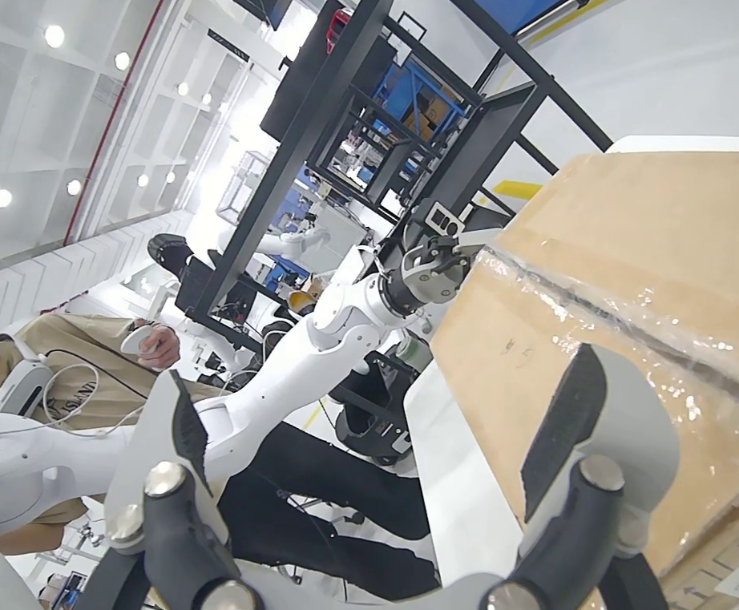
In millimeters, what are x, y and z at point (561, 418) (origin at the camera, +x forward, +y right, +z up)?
(84, 45, -27)

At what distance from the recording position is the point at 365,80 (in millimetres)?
3423

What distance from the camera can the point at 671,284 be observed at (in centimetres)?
17.7

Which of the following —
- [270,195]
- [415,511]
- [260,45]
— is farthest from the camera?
[260,45]

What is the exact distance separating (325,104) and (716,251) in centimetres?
78.6

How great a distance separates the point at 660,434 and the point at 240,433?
1.800 ft

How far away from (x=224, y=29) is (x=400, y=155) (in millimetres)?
4068

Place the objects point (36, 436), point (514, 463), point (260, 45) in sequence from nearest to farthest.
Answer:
1. point (514, 463)
2. point (36, 436)
3. point (260, 45)

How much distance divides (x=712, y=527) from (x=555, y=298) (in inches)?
5.91

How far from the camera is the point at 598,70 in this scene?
6.629 ft

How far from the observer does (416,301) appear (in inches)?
18.81

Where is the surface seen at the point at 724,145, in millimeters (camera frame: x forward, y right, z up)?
(405, 412, 187)

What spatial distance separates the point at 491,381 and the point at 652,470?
22.2 cm

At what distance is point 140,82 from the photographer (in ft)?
14.707

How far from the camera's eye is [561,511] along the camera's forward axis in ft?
0.214

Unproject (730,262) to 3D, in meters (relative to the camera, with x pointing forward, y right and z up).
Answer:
(0.159, 0.166, 0.020)

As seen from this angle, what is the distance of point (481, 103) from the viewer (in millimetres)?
994

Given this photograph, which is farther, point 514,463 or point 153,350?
point 153,350

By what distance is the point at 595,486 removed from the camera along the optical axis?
66 millimetres

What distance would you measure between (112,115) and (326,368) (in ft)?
18.142

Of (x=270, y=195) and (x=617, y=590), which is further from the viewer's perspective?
(x=270, y=195)

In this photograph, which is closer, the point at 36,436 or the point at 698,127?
the point at 36,436

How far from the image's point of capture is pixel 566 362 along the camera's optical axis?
0.719 feet
